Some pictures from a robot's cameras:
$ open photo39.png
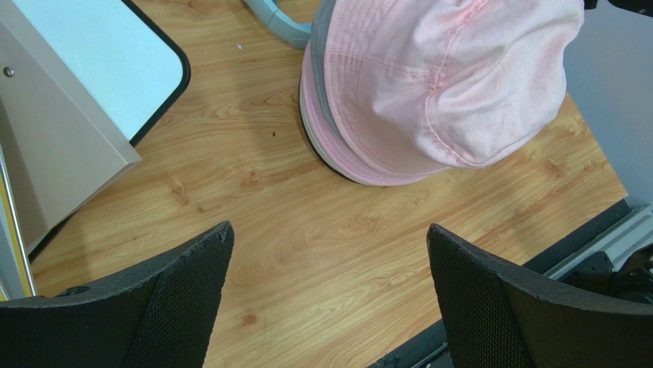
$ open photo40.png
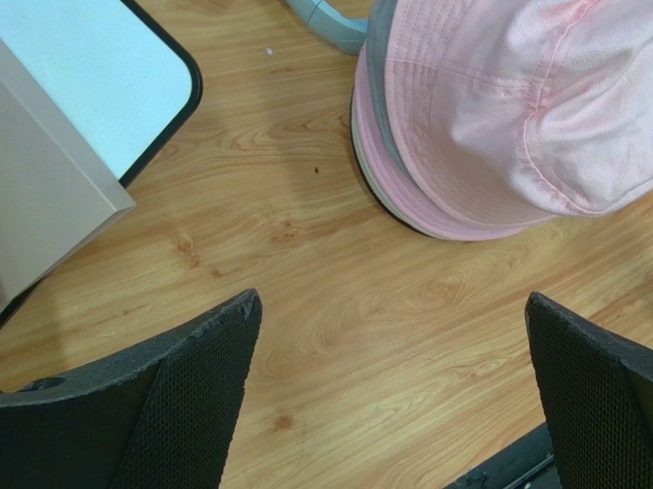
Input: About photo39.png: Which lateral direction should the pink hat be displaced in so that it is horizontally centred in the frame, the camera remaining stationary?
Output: left
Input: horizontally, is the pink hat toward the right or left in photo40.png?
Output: right
